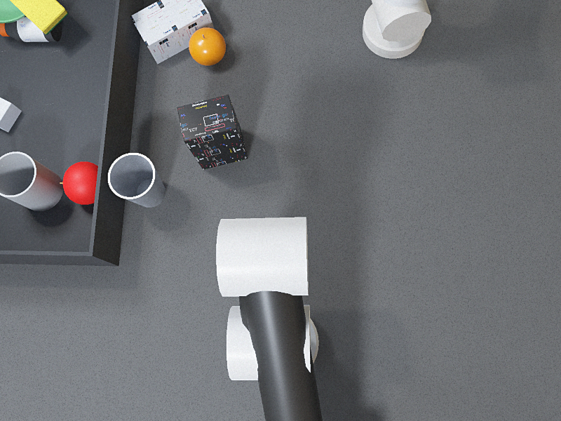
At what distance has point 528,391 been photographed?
0.904m

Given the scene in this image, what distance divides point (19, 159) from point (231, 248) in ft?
1.721

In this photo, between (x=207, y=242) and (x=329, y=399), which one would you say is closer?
(x=329, y=399)

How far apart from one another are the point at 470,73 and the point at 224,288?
653 millimetres

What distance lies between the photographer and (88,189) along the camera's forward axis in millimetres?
962

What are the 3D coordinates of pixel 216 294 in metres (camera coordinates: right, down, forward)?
(-0.111, 0.145, 0.974)

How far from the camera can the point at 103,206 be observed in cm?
92.2

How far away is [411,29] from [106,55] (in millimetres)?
577

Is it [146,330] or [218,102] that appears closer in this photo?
[218,102]

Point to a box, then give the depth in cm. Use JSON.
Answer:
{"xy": [170, 25], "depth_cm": 102.3}

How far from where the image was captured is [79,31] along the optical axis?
110.8cm

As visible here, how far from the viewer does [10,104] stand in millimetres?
1039

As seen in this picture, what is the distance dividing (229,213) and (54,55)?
477mm

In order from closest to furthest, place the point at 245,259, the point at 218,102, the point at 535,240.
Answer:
1. the point at 245,259
2. the point at 218,102
3. the point at 535,240

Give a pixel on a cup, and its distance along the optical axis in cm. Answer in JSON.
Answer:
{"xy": [136, 180], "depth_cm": 100.8}

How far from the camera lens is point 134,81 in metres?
1.069

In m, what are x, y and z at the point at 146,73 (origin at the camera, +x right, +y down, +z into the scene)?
(-0.257, -0.263, 1.080)

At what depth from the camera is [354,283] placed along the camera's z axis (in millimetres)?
962

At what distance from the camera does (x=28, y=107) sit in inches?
42.40
